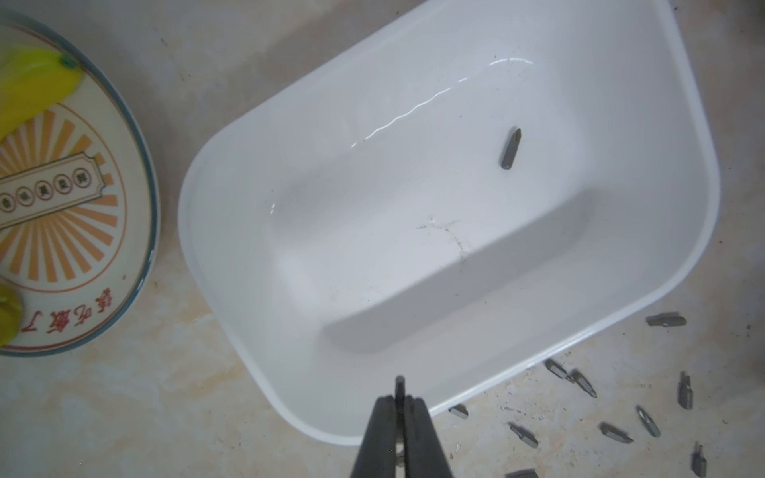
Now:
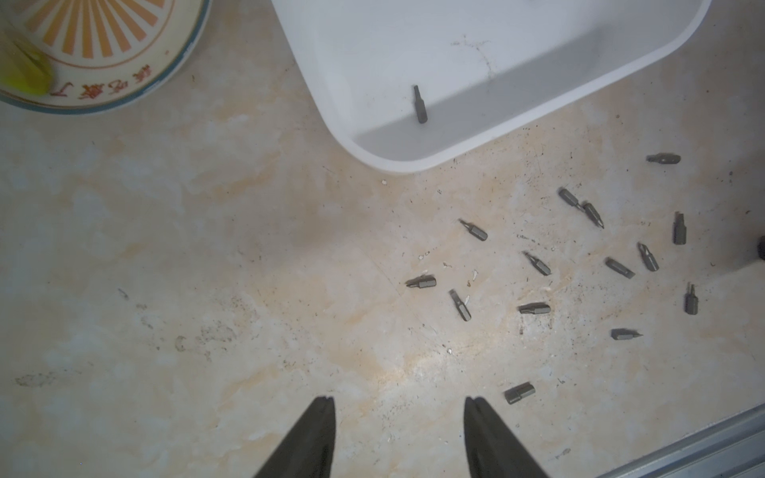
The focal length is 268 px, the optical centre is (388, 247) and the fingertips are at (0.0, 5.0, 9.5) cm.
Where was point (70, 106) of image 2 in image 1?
[41, 346]
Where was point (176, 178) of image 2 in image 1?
[152, 378]
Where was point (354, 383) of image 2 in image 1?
out of view
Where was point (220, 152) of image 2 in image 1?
[190, 351]
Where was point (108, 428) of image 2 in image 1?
out of view
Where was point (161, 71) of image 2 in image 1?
[122, 302]
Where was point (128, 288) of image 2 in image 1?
[120, 477]
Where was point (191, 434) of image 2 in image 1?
out of view
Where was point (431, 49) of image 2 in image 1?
[395, 235]
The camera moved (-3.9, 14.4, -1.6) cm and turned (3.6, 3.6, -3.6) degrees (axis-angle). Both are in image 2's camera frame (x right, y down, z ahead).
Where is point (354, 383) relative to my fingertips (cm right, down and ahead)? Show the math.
Match in image 1: out of view, so can't triangulate
Estimated depth: about 22.2 cm
Right of the camera: about -2.8 cm
Down from the camera: about 10.6 cm
Offset = (right, down, depth) - fingertips = (-2.8, 10.6, 22.2) - (0.0, 5.0, 9.5) = (-2.8, 5.6, 12.7) cm
Would the fingertips close on that exact spot? no
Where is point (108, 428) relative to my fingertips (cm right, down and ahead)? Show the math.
Match in image 1: out of view, so can't triangulate
Estimated depth: about 21.4 cm
Right of the camera: about -22.5 cm
Down from the camera: about 13.6 cm
Offset = (right, down, depth) - fingertips = (-22.5, 13.6, 21.4) - (0.0, 5.0, 9.5) = (-22.5, 8.6, 11.9) cm
Would the fingertips close on that exact spot? no
